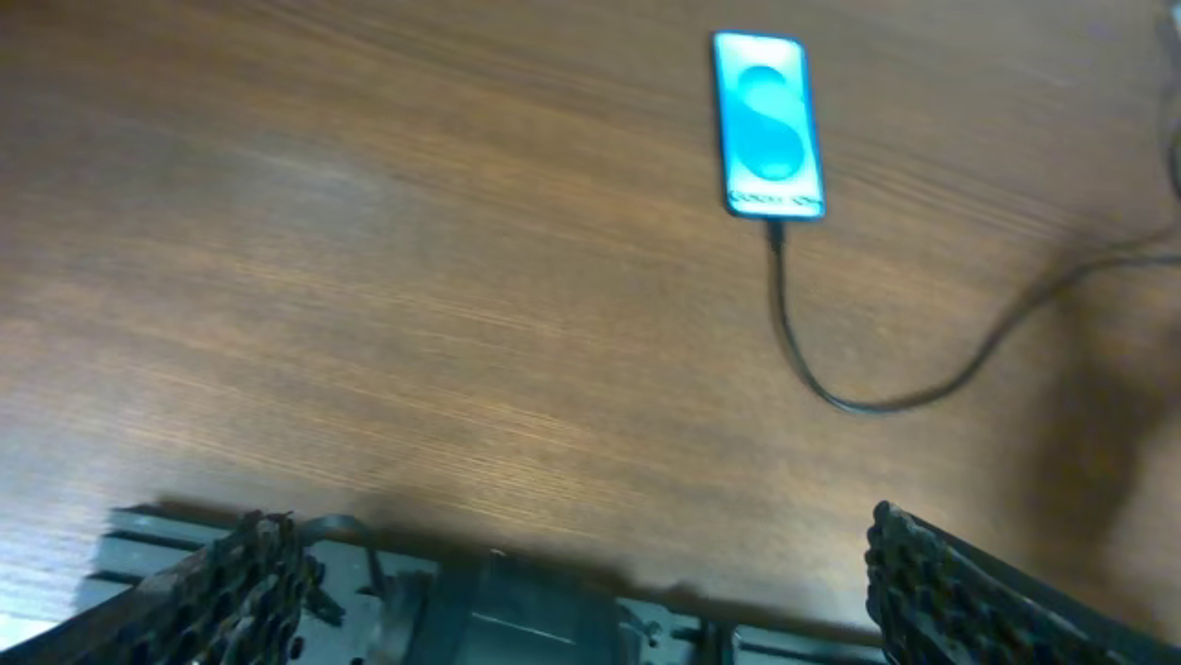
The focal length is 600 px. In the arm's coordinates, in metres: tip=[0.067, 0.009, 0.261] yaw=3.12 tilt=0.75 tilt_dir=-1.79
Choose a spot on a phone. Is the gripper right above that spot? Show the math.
Phone: pixel (772, 183)
Going straight down, the gripper lands at: (506, 514)
Gap right in the image ≈ 0.182 m
Gap up in the image ≈ 0.236 m
Image right, in the arm's axes = (cos(yaw), sin(yaw)) = (cos(3.12), sin(3.12)) = (-1.000, 0.022)
Image up, in the arm's axes = (-sin(yaw), cos(yaw)) = (-0.022, -1.000)
Move = gap right × image right + gap up × image up = 0.182 × (-1.000, 0.022) + 0.236 × (-0.022, -1.000) = (-0.187, -0.232) m
Target = tip + move = (0.067, 0.009) + (-0.187, -0.232) = (-0.120, -0.223) m
Length of the move = √((-0.187)² + (-0.232)²) = 0.298 m
Lined up (within 0.02 m)? 0.298 ≥ 0.02, so no
